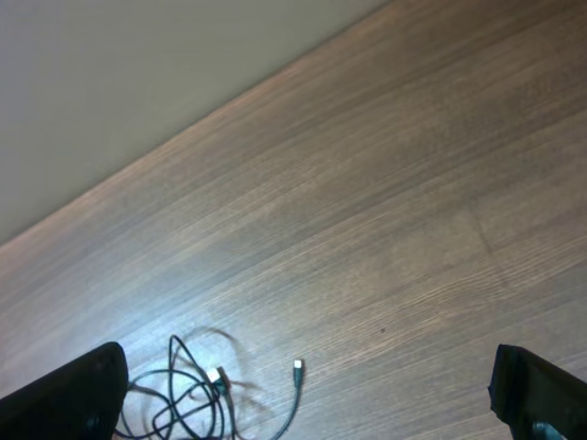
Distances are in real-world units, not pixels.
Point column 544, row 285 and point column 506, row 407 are 35 cm apart.
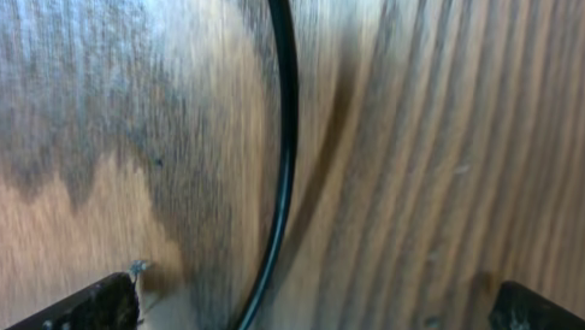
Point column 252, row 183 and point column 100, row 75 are 4 cm apart.
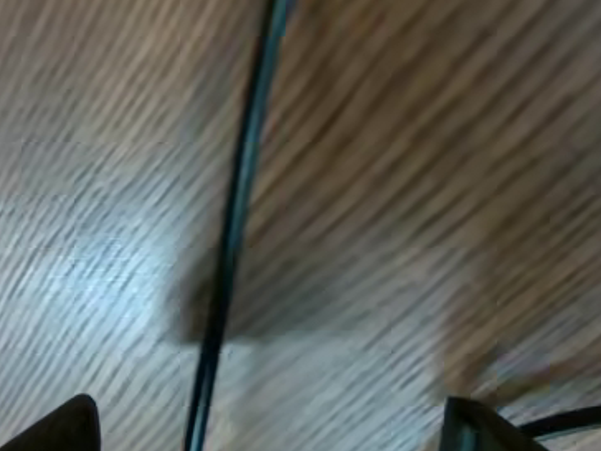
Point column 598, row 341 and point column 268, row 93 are 7 cm apart.
